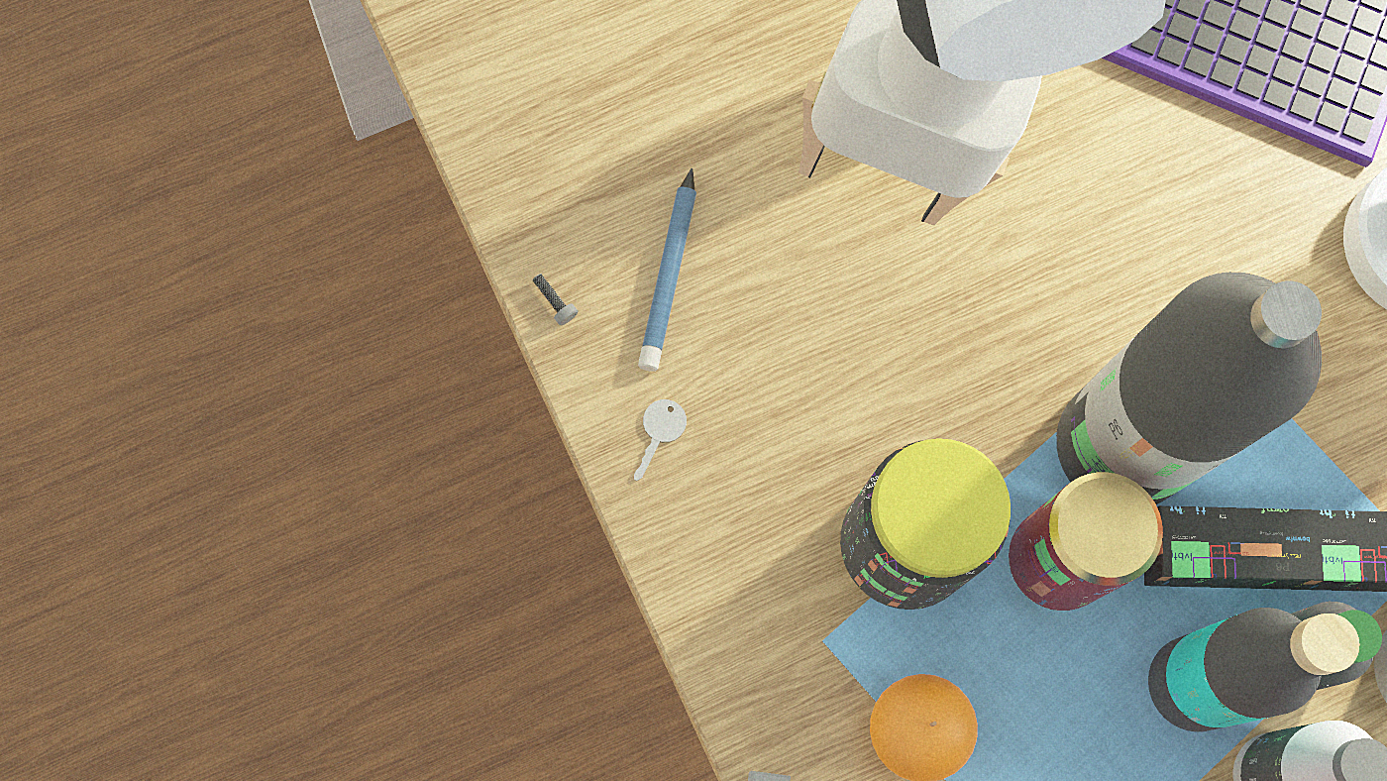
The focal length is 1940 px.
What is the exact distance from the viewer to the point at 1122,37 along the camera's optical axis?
2.331ft

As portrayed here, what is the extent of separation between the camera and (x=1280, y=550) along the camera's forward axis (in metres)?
1.20

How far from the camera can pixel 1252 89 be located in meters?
1.30

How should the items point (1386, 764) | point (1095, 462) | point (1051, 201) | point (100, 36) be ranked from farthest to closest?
point (100, 36) > point (1051, 201) > point (1095, 462) > point (1386, 764)

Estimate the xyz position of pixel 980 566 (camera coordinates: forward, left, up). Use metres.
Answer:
(1.109, -0.164, -0.100)

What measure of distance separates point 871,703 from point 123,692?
103.6 cm

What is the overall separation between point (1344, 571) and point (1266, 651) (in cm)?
18.3

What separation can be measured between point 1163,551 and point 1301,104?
329 mm

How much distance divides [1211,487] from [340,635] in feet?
3.41

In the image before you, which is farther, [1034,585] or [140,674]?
[140,674]

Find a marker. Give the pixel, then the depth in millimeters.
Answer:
(668,275), 1252 millimeters

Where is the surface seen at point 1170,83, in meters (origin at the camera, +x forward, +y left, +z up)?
(1.309, -0.321, 0.206)

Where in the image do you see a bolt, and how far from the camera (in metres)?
(555, 301), 1.247 metres

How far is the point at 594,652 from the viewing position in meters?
2.00

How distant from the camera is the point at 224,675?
198.1cm

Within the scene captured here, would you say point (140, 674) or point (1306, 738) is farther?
point (140, 674)

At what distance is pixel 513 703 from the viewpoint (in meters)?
1.99

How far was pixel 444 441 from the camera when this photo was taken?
80.69 inches

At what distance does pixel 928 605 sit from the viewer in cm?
120.3
